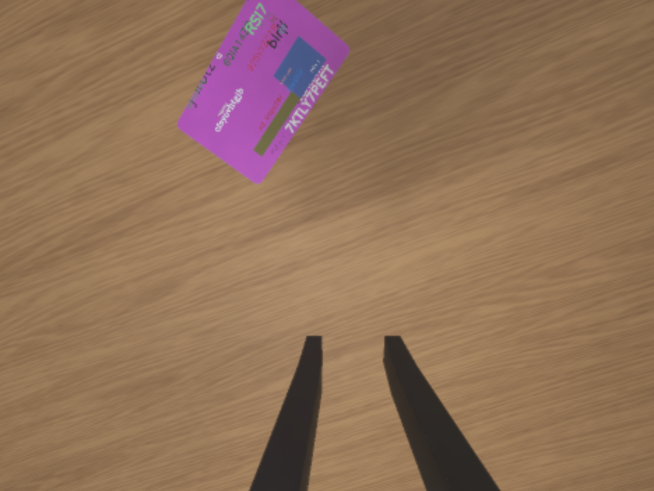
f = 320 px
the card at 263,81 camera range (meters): 0.166
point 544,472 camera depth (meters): 0.256
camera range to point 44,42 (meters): 0.160
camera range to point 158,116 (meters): 0.172
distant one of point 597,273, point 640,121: point 597,273
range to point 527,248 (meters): 0.198
